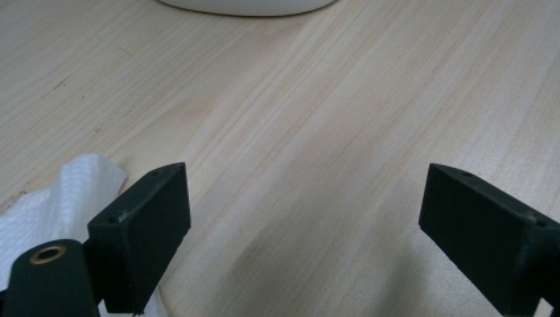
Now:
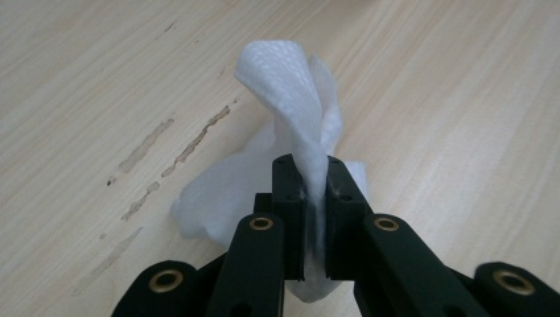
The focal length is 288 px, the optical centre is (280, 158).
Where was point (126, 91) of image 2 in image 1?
out of view
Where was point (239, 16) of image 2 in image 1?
[135, 65]
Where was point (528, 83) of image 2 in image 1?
[503, 114]
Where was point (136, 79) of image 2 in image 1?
[5, 144]
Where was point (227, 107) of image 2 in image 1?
hidden
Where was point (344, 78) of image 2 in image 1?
[240, 126]
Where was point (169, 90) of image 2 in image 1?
[36, 155]
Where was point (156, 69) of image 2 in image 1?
[30, 131]
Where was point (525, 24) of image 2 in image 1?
[491, 37]
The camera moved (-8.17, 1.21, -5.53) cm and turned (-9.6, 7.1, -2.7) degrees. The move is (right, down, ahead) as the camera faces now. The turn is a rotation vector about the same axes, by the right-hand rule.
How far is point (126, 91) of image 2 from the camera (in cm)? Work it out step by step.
In image 1: out of view, so can't triangulate
Depth by eye ≈ 19.7 cm
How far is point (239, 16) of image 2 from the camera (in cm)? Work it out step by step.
In image 1: (135, 65)
Lens distortion: small
With the camera's turn undone = (135, 65) rotated by (9.6, -7.1, 2.7) degrees = (80, -11)
Parallax in x = 80 - 239 = -159 px
Pixels from centre = 80 - 280 = -200 px
Depth = (focal length · move right - pixels from centre · move ahead) / parallax = (288 · (-8.17) - (-200) · (-5.53)) / (-159) = (-2352.96 - 1106) / (-159) = -3458.96 / (-159) = 21.8 cm
